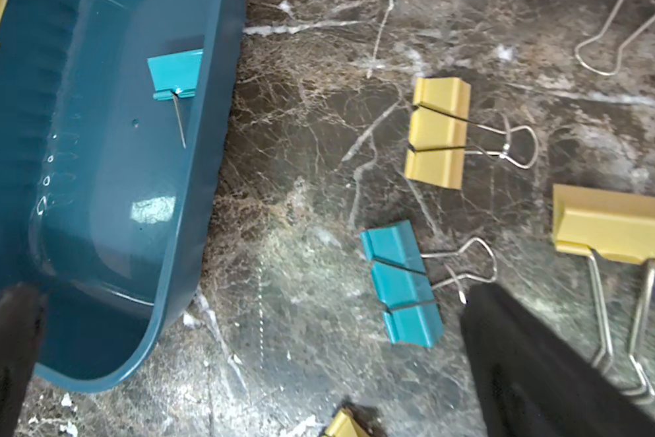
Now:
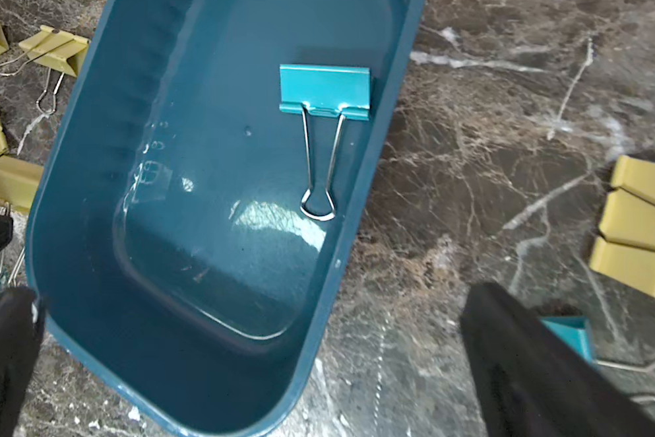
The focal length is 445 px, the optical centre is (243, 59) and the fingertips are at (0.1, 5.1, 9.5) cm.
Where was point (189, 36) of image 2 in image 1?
[78, 50]
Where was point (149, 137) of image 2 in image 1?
[53, 147]
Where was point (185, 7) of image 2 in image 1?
[71, 26]
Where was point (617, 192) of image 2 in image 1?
[418, 109]
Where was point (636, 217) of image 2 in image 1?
[432, 126]
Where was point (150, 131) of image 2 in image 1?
[54, 142]
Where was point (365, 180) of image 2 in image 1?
[201, 140]
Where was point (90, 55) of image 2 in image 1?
out of view
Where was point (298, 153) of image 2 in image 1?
[174, 133]
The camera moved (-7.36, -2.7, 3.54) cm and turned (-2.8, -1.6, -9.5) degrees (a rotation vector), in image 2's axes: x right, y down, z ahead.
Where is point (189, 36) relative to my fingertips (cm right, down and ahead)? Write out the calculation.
Same point in image 1: (78, 50)
Lens distortion: small
With the camera's turn undone = (78, 50) rotated by (2.8, 1.6, 9.5) degrees = (97, 3)
Disparity in x = 97 - 189 = -92 px
Pixels from centre = 97 - 243 = -146 px
Depth = (focal length · move right - pixels from centre · move ahead) / disparity = (445 · (-7.36) - (-146) · 3.54) / (-92) = (-3275.2 - (-516.84)) / (-92) = -2758.36 / (-92) = 30.0 cm
Right of the camera = (x - centre x) · depth / focal length = (189 - 243) · 30.0 / 445 = -3.6 cm
Down from the camera = (y - centre y) · depth / focal length = (36 - 59) · 30.0 / 445 = -1.6 cm
From the fingertips = (right, down, depth) - fingertips = (-3.6, -1.6, 30.0) - (0.1, 5.1, 9.5) = (-3.7, -6.7, 20.5) cm
Is that point where the fingertips would close? no
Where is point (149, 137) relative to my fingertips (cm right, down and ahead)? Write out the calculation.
Same point in image 1: (53, 147)
Lens distortion: small
With the camera's turn undone = (53, 147) rotated by (2.8, 1.6, 9.5) degrees = (59, 93)
Disparity in x = 59 - 149 = -90 px
Pixels from centre = 59 - 243 = -184 px
Depth = (focal length · move right - pixels from centre · move ahead) / disparity = (445 · (-7.36) - (-184) · 3.54) / (-90) = (-3275.2 - (-651.36)) / (-90) = -2623.84 / (-90) = 29.2 cm
Right of the camera ≈ -6.2 cm
Down from the camera ≈ 4.8 cm
From the fingertips = (right, down, depth) - fingertips = (-6.2, 4.8, 29.2) - (0.1, 5.1, 9.5) = (-6.3, -0.3, 19.7) cm
Is that point where the fingertips would close? no
